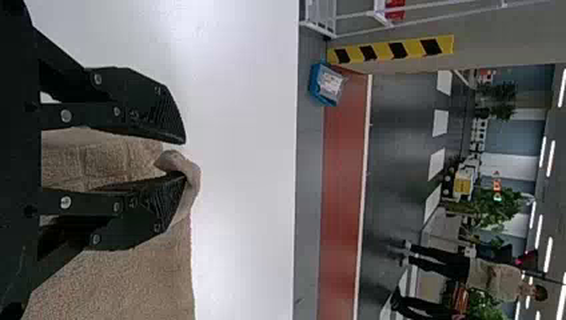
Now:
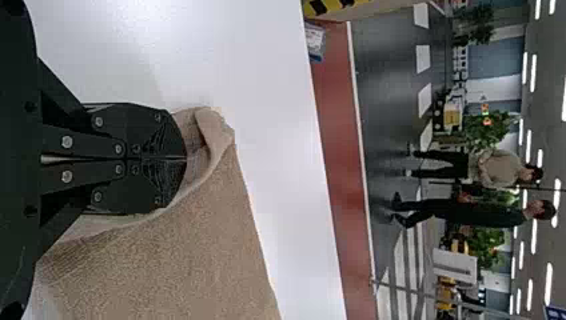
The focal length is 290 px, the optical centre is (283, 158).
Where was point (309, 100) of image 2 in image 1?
[288, 140]
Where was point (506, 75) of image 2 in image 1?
[524, 155]
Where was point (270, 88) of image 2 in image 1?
[245, 121]
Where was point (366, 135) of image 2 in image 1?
[370, 187]
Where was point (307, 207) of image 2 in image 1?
[265, 247]
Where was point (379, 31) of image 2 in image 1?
[400, 89]
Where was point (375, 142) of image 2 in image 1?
[378, 198]
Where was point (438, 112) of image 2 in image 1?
[449, 178]
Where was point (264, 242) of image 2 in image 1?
[206, 274]
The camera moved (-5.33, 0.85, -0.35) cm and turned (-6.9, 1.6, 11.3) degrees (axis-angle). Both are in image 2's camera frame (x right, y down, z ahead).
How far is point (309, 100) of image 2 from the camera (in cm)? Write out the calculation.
Same point in image 1: (288, 140)
Lens distortion: small
Corrected for the turn = (288, 140) rotated by (6.9, -1.6, -11.3) degrees = (273, 105)
Disparity in x = 273 - 309 = -36 px
Pixels from centre = 273 - 283 = -10 px
Depth = (focal length * move right - pixels from centre * move ahead) / disparity = (290 * (-5.33) - (-10) * (-0.35)) / (-36) = (-1545.7 - 3.5) / (-36) = -1549.2 / (-36) = 43.0 cm
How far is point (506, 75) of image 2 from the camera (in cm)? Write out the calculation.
Same point in image 1: (524, 155)
Lens distortion: small
Corrected for the turn = (524, 155) rotated by (6.9, -1.6, -11.3) degrees = (506, 74)
Disparity in y = 74 - 75 = -1 px, too small to triangulate
Depth ~ 1192.4 cm
